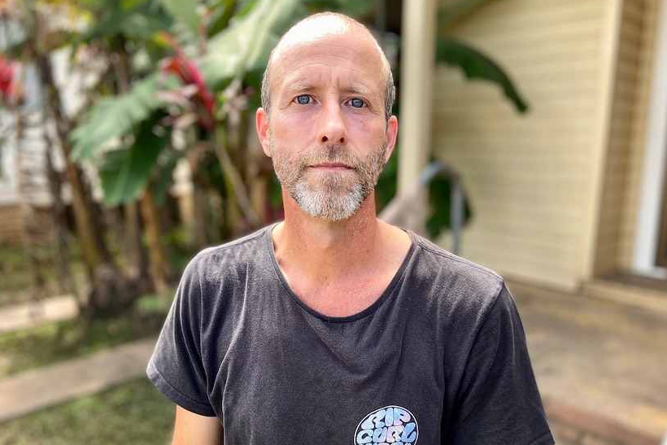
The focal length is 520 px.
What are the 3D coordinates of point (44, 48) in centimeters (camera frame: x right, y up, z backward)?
(-212, 127, -386)

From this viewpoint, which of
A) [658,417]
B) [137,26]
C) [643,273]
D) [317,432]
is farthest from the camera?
[643,273]

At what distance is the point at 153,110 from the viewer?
3090 mm

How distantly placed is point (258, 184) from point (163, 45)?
103 centimetres

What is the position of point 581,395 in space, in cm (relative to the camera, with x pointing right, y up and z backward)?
(116, -81, -245)

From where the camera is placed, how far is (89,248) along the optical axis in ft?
14.7

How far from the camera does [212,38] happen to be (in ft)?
9.93

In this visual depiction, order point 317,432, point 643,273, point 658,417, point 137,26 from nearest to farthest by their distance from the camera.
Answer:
point 317,432
point 658,417
point 137,26
point 643,273

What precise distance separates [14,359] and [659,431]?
4.14 meters

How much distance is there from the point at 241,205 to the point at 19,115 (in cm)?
206

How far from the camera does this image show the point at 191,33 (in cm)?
295

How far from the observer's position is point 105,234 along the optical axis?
15.5 feet

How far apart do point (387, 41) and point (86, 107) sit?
295 centimetres

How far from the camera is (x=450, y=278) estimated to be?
99 cm

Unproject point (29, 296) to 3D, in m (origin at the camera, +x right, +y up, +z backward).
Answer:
(-3.10, -0.76, -5.39)

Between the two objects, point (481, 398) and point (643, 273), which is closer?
point (481, 398)

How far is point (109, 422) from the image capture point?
10.1 feet

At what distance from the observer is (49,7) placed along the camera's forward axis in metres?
3.91

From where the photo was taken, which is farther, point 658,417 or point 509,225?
point 509,225

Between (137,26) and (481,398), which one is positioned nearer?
(481,398)

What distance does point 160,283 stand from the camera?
14.3ft

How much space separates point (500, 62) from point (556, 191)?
1.20 m

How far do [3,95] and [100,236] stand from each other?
130cm
